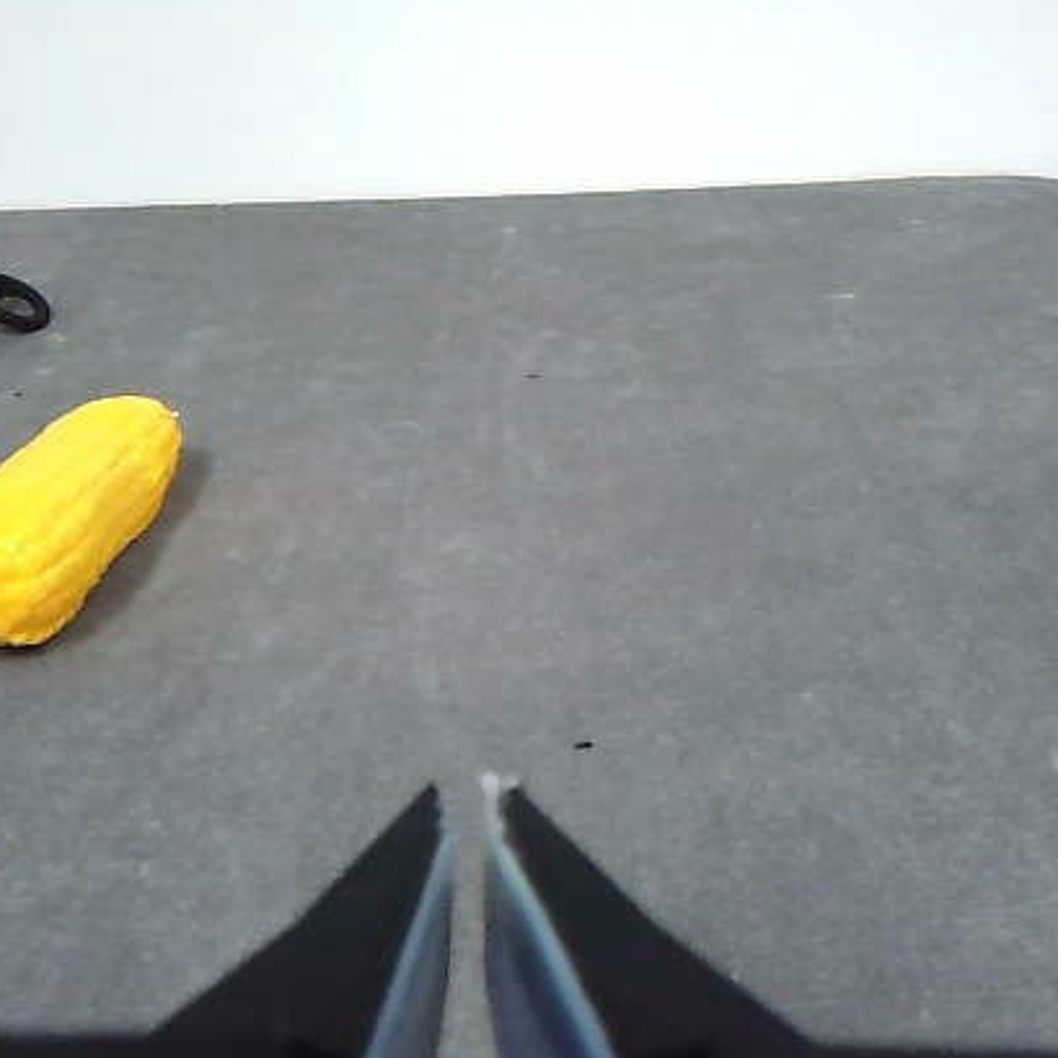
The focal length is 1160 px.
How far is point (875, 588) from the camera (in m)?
0.366
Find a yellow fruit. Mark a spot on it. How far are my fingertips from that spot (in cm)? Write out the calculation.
Where the fingertips would meet: pixel (480, 811), depth ≈ 13.4 cm
Yellow fruit: pixel (14, 552), depth ≈ 32.9 cm
Forward = object depth − fingertip depth = 32.9 − 13.4 = 19.5 cm
Right of the fingertips ≈ -13.1 cm
Down from the fingertips ≈ -3.5 cm
Straight-line distance = √(forward² + right² + down²) = √(19.5² + (-13.1)² + (-3.5)²) = 23.8 cm
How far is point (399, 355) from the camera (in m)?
0.527
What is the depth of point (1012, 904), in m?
0.264
